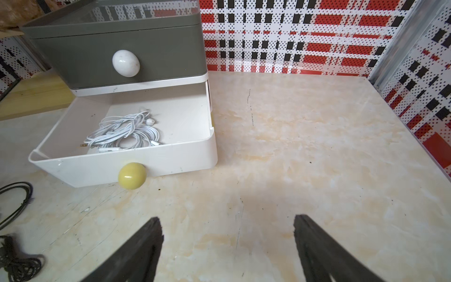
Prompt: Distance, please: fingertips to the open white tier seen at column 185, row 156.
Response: 115 millimeters

